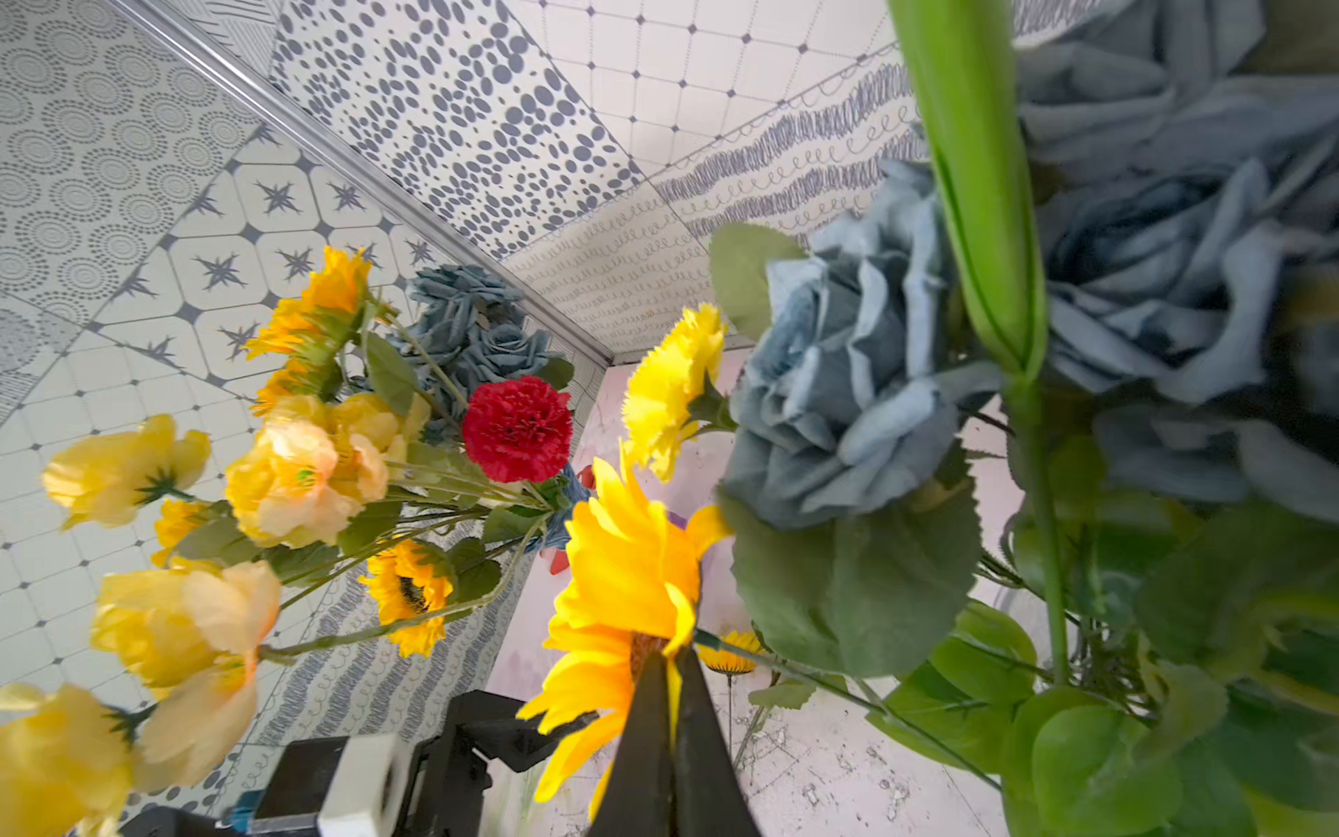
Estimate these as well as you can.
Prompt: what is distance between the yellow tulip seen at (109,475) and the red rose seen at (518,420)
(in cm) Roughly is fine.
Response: Measured point to point, the yellow tulip seen at (109,475) and the red rose seen at (518,420) are 20 centimetres apart.

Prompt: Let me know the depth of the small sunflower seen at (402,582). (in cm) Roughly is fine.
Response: Along the camera's viewing axis, the small sunflower seen at (402,582) is 37 centimetres out.

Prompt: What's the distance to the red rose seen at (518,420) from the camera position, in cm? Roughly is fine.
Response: The camera is separated from the red rose seen at (518,420) by 30 centimetres.

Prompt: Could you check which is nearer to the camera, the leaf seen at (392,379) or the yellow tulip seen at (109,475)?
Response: Of the yellow tulip seen at (109,475) and the leaf seen at (392,379), the one nearer the lens is the yellow tulip.

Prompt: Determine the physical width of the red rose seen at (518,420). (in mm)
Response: To grasp the red rose seen at (518,420), the gripper must open about 71 millimetres.

